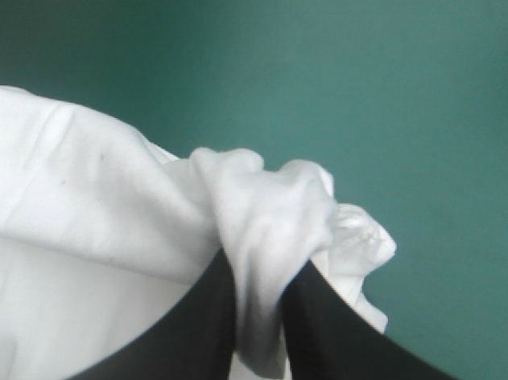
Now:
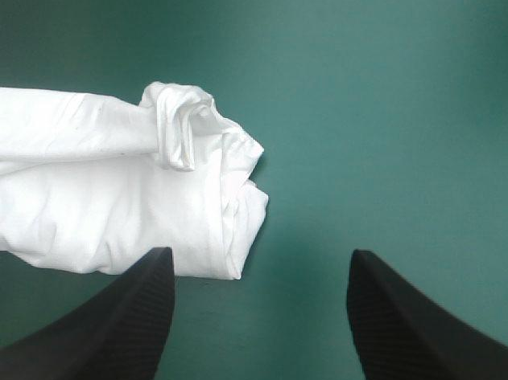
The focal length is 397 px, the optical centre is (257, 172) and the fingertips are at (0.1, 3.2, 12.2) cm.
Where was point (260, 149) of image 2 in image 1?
[390, 246]
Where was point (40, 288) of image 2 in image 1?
out of view
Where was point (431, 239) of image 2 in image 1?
out of view
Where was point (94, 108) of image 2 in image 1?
[93, 148]
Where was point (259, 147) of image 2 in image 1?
[389, 243]
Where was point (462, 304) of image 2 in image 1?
out of view
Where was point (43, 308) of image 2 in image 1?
out of view
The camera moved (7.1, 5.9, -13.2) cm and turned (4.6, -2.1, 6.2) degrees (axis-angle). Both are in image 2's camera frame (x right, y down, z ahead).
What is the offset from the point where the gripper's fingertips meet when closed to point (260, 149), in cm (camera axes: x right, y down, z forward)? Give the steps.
In image 1: (390, 246)
Lens distortion: small
Corrected for the turn = (390, 246) rotated by (-4.6, 2.1, -6.2) degrees = (418, 265)
Parallax in x = 418 - 260 = 158 px
Pixels from centre = 418 - 257 = 161 px
Depth = (focal length * move right - pixels from centre * move ahead) / parallax = (397 * 7.1 - 161 * (-13.2)) / 158 = (2818.7 - (-2125.2)) / 158 = 4943.9 / 158 = 31.3 cm
Right of the camera = (x - centre x) * depth / focal length = (260 - 257) * 31.3 / 397 = 0.2 cm
Down from the camera = (y - centre y) * depth / focal length = (149 - 172) * 31.3 / 397 = -1.8 cm
Offset = (right, down, depth) - fingertips = (0.2, -1.8, 31.3) - (0.1, 3.2, 12.2) = (0.1, -5.0, 19.1) cm
Between the fingers? no
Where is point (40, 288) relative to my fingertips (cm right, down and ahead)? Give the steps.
In image 1: out of view, so can't triangulate
Depth by eye: about 31.6 cm
Right of the camera: about -17.0 cm
Down from the camera: about 9.1 cm
Offset = (right, down, depth) - fingertips = (-17.0, 9.1, 31.6) - (0.1, 3.2, 12.2) = (-17.1, 5.9, 19.4) cm
Between the fingers? no
